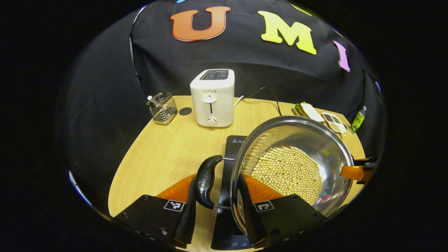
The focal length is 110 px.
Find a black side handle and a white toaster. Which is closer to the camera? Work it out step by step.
Black side handle: at (204, 180), depth ≈ 11.0 cm
White toaster: at (212, 86), depth ≈ 24.9 cm
Depths: 11.0 < 24.9
Closer to the camera: black side handle
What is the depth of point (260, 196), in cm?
7.8
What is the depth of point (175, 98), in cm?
50.9
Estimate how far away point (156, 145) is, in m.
0.29
